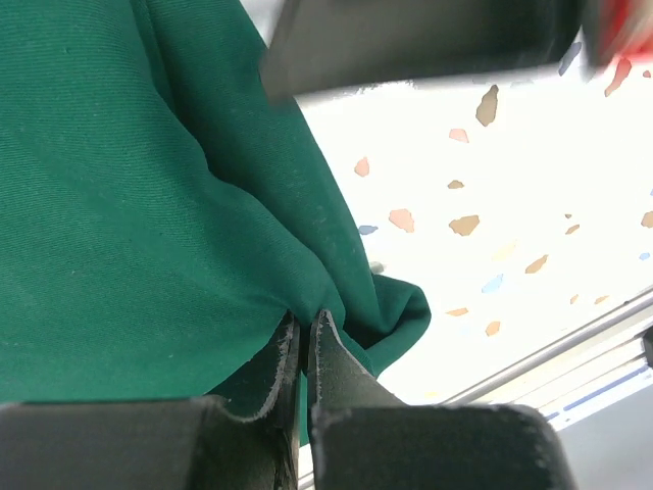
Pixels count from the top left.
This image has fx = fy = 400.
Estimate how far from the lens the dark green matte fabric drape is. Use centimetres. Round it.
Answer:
14 cm.
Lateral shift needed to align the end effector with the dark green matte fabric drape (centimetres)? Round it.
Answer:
Left by 6 cm.
